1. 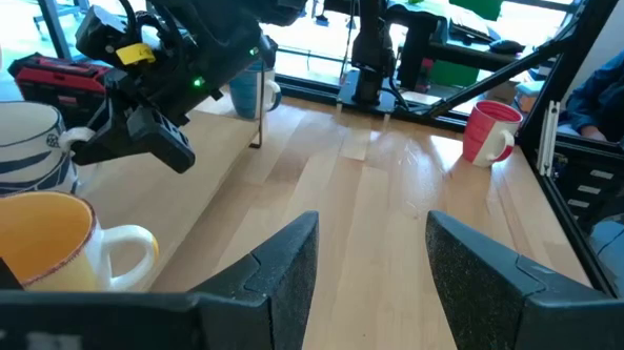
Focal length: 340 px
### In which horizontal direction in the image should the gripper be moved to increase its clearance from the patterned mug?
right

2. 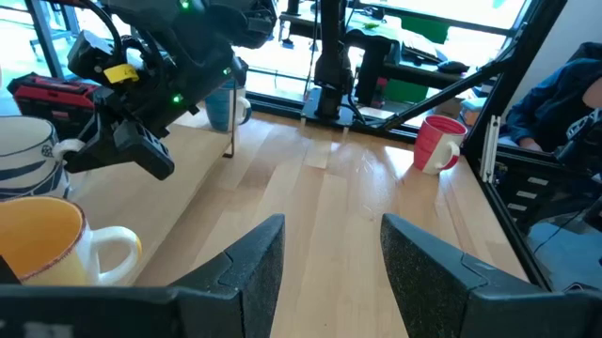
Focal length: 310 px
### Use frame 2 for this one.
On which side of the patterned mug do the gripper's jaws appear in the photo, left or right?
right

